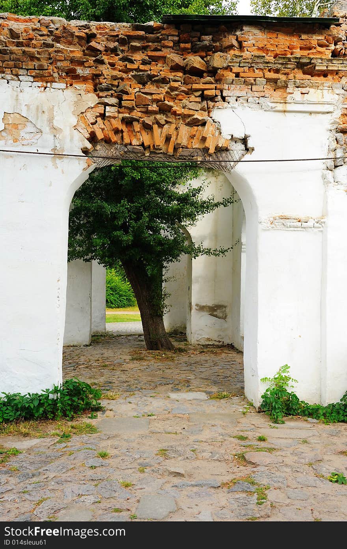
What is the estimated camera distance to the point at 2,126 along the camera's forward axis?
543 centimetres

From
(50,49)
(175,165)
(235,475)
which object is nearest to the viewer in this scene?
(235,475)

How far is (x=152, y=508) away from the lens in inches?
131

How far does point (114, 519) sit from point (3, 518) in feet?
2.45

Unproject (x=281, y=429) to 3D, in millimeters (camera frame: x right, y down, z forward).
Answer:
(1184, 1700, 5156)

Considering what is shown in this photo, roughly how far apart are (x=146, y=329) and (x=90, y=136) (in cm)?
568

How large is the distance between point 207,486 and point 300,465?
3.21 ft

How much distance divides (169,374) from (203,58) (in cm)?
497

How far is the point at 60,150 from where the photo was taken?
550 cm

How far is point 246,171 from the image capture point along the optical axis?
19.0ft

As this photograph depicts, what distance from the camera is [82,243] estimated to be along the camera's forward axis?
10.1 meters

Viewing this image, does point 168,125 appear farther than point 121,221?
No

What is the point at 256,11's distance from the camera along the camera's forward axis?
18.1 metres

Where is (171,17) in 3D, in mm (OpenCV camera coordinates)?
(-26, -3033, 5551)

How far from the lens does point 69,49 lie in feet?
18.2

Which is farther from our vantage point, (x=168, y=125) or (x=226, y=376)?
(x=226, y=376)

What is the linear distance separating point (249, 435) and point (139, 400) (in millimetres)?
1878

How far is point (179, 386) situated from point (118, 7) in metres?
8.78

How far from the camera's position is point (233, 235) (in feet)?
37.4

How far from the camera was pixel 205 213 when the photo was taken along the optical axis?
10984 mm

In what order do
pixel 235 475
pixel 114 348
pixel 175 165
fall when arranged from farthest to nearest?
1. pixel 114 348
2. pixel 175 165
3. pixel 235 475

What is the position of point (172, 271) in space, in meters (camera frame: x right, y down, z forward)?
(-0.04, -0.10, 13.89)

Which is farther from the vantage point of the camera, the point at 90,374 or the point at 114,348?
the point at 114,348
